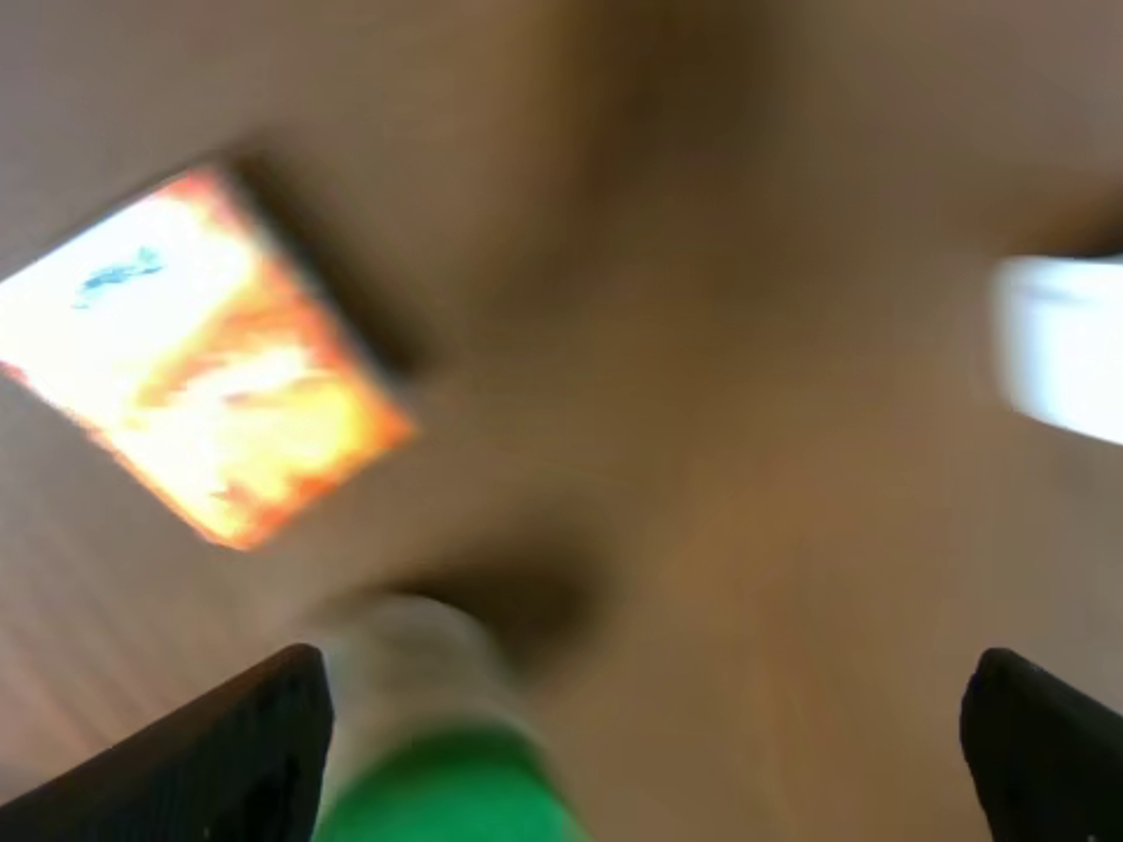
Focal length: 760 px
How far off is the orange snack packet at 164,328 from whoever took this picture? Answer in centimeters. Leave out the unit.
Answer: 18.0
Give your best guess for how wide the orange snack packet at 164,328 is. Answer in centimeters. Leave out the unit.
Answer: 6.5
